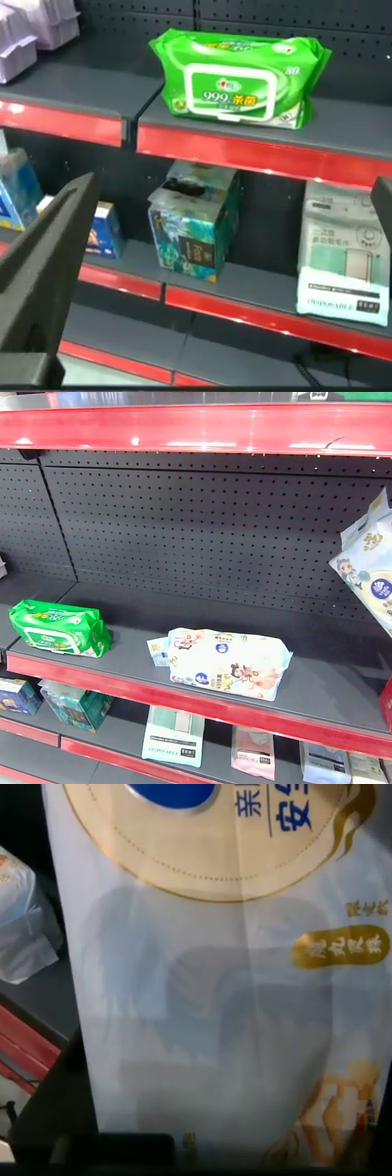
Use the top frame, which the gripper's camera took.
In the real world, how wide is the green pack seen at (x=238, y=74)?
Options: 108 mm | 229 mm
108 mm
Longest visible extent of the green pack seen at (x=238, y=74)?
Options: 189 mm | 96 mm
189 mm
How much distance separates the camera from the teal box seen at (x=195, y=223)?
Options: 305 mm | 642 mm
642 mm
